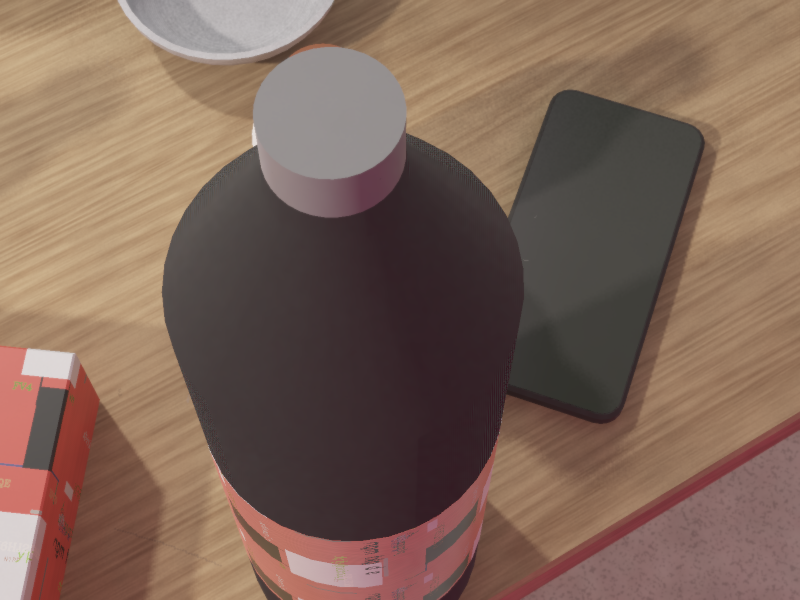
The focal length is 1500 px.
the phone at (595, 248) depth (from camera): 61.7 centimetres
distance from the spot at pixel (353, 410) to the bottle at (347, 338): 2.1 centimetres
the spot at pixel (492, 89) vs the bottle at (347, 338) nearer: The bottle at (347, 338)
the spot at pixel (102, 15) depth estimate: 67.3 centimetres
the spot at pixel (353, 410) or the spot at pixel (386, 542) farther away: The spot at pixel (386, 542)
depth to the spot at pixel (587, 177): 63.0 centimetres
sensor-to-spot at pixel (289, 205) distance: 30.1 centimetres
